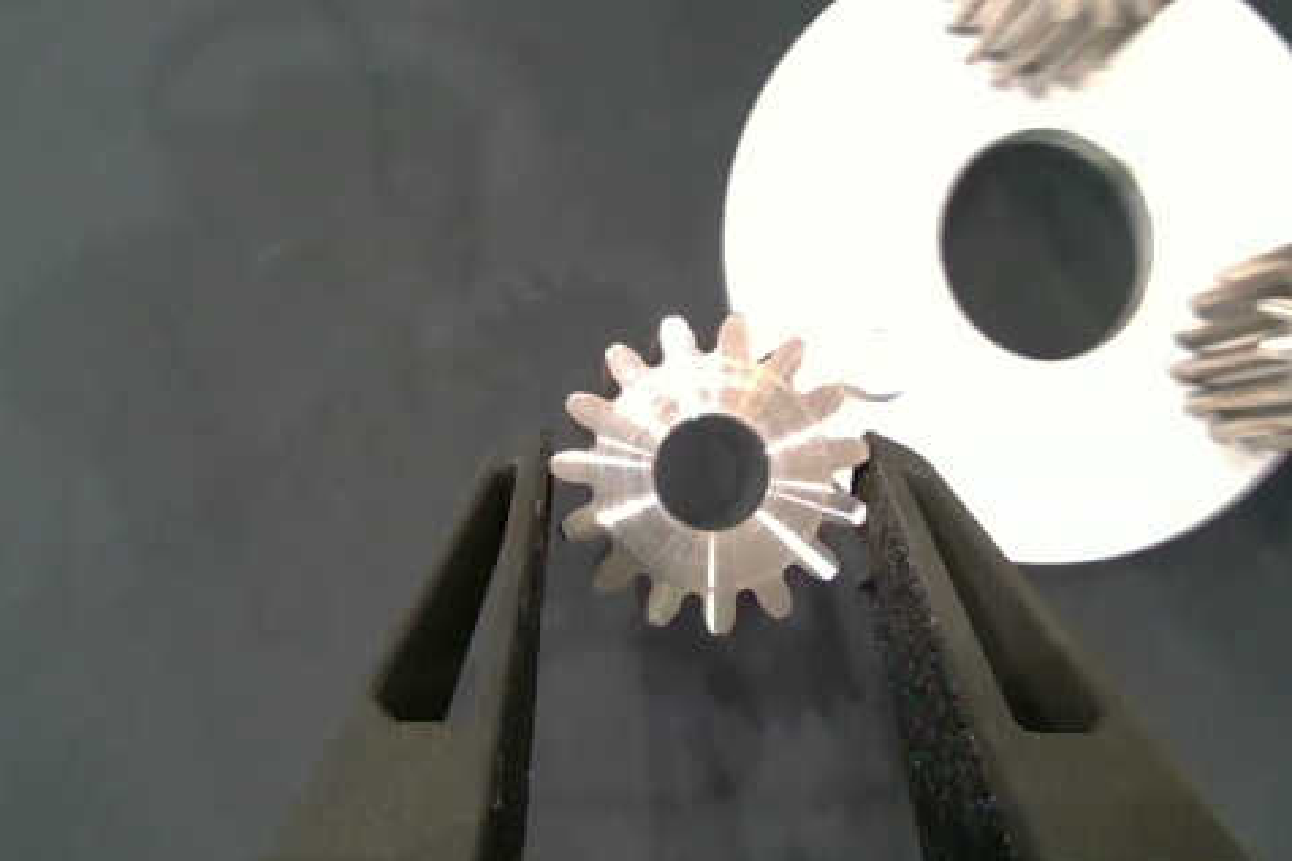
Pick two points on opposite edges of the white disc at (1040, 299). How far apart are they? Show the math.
Physical size ~ 10.1 cm
Opposite edges: (1040, 99), (1040, 560)
Size in pixels = 560 - 99 = 461 px
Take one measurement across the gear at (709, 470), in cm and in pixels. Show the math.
Physical size ~ 3.7 cm
Opposite edges: (705, 355), (717, 635)
Size in pixels = sqrt((717 - 705)**2 + (635 - 355)**2) = 280 px
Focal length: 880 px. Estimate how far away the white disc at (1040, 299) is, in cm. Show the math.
Depth = focal length * physical size / size in pixels = 880 * 10.1 / 461 = 19.3 cm
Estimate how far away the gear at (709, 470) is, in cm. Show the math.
Depth = focal length * physical size / size in pixels = 880 * 3.7 / 280 = 11.6 cm
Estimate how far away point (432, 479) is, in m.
0.193
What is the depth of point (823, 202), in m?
0.190
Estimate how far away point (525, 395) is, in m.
0.194
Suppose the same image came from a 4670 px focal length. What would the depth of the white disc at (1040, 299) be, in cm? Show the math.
Depth = focal length * physical size / size in pixels = 4670 * 10.1 / 461 = 102.3 cm
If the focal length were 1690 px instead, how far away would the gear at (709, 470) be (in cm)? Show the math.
Depth = focal length * physical size / size in pixels = 1690 * 3.7 / 280 = 22.3 cm
